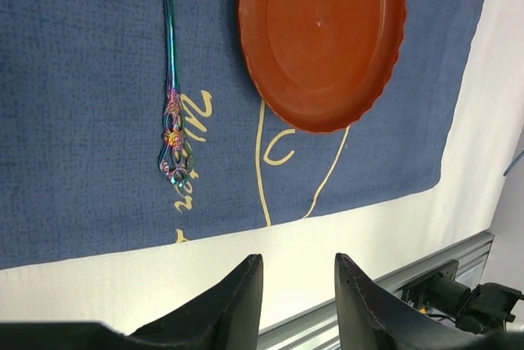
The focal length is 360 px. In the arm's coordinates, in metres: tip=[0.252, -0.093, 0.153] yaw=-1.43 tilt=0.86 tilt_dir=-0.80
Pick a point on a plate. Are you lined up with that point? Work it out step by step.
Plate: pixel (321, 54)
Spot straight below the gripper: (161, 185)
Error right in the image: about 0.148 m
Error up in the image: about 0.084 m
Image right, in the arm's axes = (cos(yaw), sin(yaw)) = (cos(-1.43), sin(-1.43)) = (0.140, -0.990)
Image up, in the arm's axes = (-sin(yaw), cos(yaw)) = (0.990, 0.140)
Move = error right * image right + error up * image up = 0.148 * (0.140, -0.990) + 0.084 * (0.990, 0.140) = (0.104, -0.135) m
New position = tip + move = (0.252, -0.093) + (0.104, -0.135) = (0.356, -0.228) m
Length of the move = sqrt(0.104^2 + (-0.135)^2) = 0.170 m
Lined up (within 0.02 m)? 0.170 >= 0.02, so no
